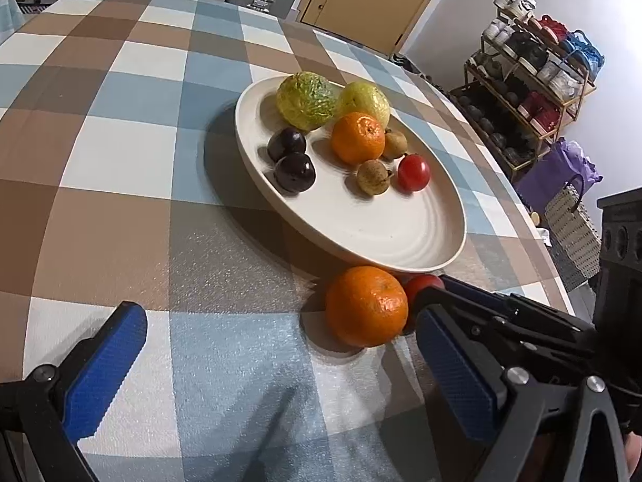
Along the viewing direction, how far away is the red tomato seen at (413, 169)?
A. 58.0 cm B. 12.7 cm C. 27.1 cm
C. 27.1 cm

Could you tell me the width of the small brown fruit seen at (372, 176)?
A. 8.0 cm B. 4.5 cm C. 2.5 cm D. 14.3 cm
C. 2.5 cm

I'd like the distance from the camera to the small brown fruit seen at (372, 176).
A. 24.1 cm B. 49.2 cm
A. 24.1 cm

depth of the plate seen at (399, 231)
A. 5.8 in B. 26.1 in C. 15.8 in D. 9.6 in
D. 9.6 in

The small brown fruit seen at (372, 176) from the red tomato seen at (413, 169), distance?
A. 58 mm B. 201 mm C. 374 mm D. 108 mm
A. 58 mm

